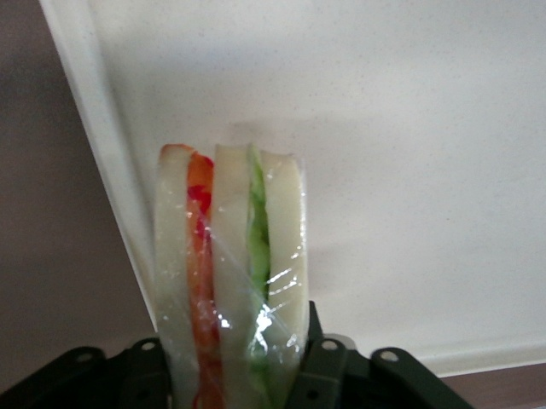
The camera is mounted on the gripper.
Where's the cream tray at (384, 128) relative to you, gripper frame, all three ways? Answer: The move is 2.5 inches right, 3.6 inches up and 0.2 inches forward.
What left/right and up/down correction puts the wrapped wedge sandwich at (231, 273) dead ahead of the jaws? Answer: You'd go 0.1 inches left and 1.7 inches up.
How far does the camera sit from the wrapped wedge sandwich at (231, 273)? Answer: Close to 4.0 inches.
